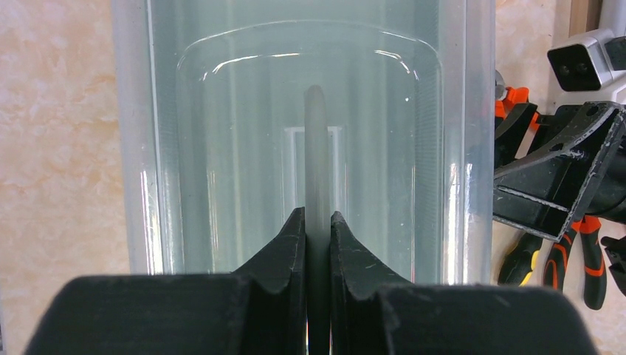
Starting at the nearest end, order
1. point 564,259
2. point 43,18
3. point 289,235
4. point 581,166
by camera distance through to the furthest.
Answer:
point 289,235 → point 581,166 → point 43,18 → point 564,259

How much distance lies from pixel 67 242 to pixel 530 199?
0.462m

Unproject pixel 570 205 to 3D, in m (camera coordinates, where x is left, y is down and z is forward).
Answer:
(-0.176, 0.019, 0.221)

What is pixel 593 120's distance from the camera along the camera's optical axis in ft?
0.695

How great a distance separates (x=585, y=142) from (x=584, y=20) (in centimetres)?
23.6

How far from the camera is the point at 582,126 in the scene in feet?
0.711

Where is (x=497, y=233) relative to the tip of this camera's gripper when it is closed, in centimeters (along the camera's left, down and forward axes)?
(-21.8, 4.9, 23.8)

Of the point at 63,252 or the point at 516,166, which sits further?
the point at 63,252

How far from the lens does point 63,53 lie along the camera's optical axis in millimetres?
343

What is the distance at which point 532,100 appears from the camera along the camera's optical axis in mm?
376

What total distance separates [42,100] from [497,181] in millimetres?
455

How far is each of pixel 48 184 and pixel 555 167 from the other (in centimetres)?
48.9

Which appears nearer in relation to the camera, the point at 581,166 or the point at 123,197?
the point at 581,166

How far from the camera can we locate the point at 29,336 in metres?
0.363

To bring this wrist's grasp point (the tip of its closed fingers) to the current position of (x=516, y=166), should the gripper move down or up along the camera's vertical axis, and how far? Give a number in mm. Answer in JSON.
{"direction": "up", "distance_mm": 27}

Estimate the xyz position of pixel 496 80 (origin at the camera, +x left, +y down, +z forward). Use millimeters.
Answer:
(-198, -108, 351)

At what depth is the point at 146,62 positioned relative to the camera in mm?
168

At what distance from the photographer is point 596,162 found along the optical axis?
213 millimetres

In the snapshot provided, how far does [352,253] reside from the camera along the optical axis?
0.094m

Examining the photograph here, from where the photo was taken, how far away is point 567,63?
26.2 centimetres

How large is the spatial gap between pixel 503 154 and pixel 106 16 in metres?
0.432

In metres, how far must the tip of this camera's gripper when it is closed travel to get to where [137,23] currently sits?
0.141

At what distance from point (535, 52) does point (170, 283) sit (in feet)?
1.511

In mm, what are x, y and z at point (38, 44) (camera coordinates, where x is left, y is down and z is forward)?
(303, -144, 341)

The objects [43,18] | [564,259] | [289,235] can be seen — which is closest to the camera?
[289,235]

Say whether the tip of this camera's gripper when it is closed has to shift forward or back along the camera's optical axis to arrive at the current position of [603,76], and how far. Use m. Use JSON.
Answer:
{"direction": "forward", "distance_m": 0.092}

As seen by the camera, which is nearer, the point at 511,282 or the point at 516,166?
the point at 516,166
